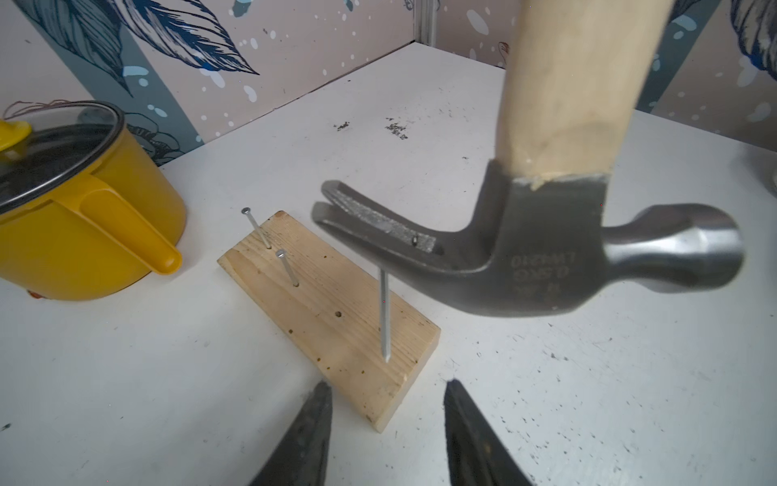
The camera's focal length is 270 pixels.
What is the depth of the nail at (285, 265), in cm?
22.3
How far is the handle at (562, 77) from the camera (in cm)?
6.2
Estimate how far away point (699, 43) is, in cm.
39.2
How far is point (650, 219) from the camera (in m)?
0.090
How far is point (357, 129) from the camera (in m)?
0.455
